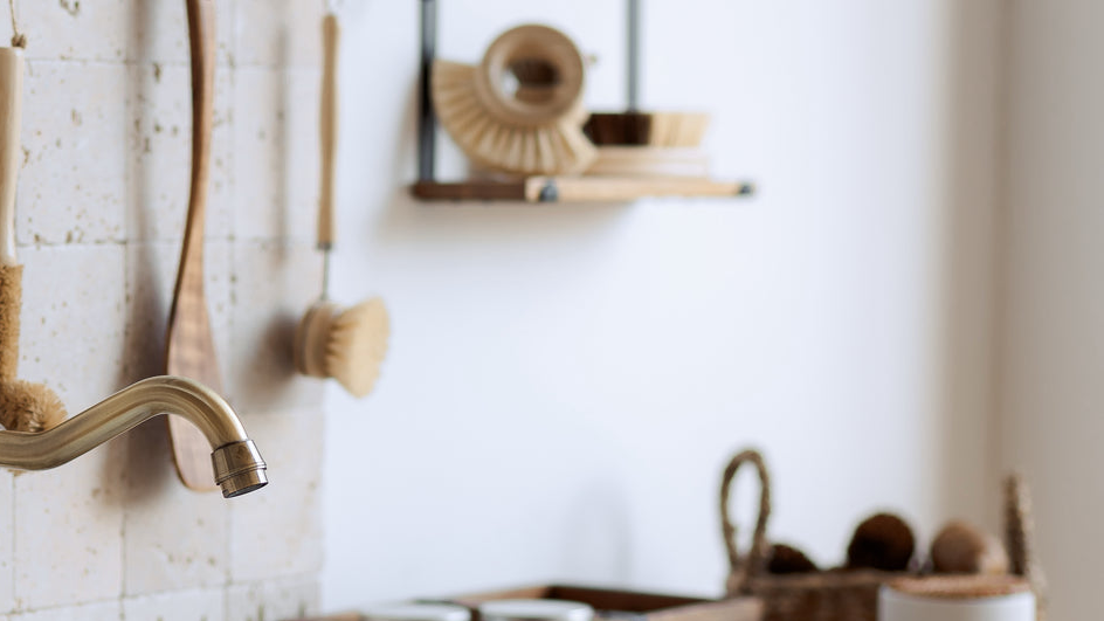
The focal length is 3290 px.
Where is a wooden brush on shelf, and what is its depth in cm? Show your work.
Pixel: (518, 104)
Opposite edges: (433, 67), (595, 151)
Size in the image = sqrt((595 - 433)^2 + (151 - 67)^2) = 182 px
Physical size ≈ 11.3 cm
Distance = focal length * physical size / size in the image = 3290 * 11.3 / 182 = 204.3 cm
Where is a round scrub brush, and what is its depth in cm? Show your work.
Pixel: (325, 319)
Opposite edges: (325, 14), (350, 393)
Size in the image = sqrt((350 - 325)^2 + (393 - 14)^2) = 380 px
Physical size ≈ 22.2 cm
Distance = focal length * physical size / size in the image = 3290 * 22.2 / 380 = 192.2 cm
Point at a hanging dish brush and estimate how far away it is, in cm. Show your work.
Pixel: (1, 259)
Opposite edges: (8, 427), (15, 27)
Size in the image = sqrt((15 - 8)^2 + (427 - 27)^2) = 400 px
Physical size ≈ 21.0 cm
Distance = focal length * physical size / size in the image = 3290 * 21.0 / 400 = 172.7 cm
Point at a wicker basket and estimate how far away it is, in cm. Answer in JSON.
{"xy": [833, 618], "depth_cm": 208.7}
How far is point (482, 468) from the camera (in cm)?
211.3
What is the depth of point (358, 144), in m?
1.995
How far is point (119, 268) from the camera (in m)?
1.838
